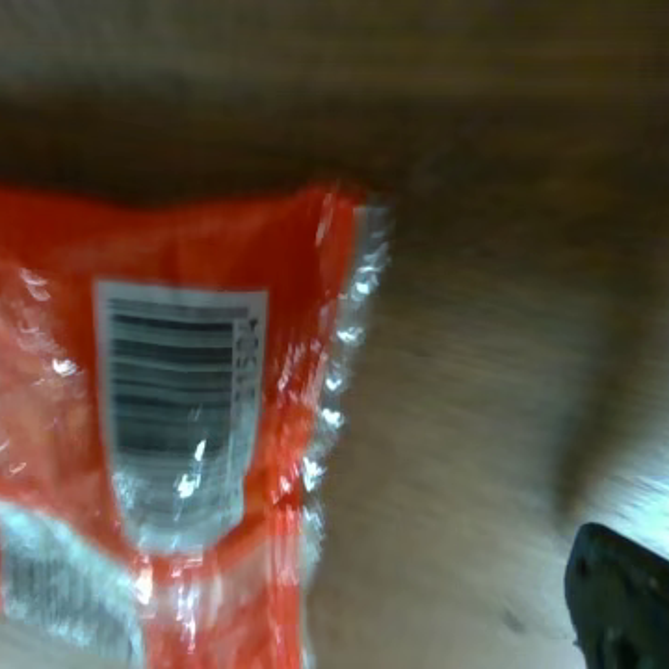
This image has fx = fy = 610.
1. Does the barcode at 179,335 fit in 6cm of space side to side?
Yes
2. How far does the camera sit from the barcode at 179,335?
Depth: 9.2cm.
